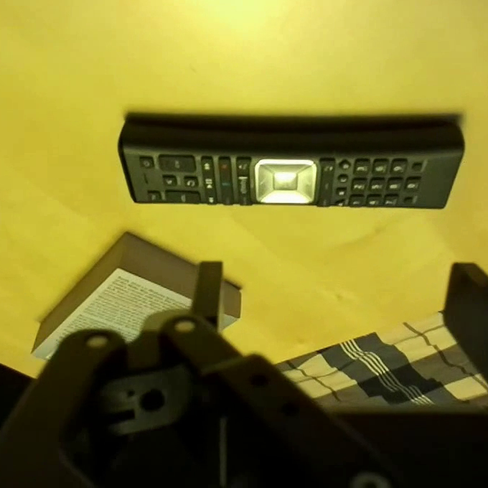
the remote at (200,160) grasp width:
48 mm.
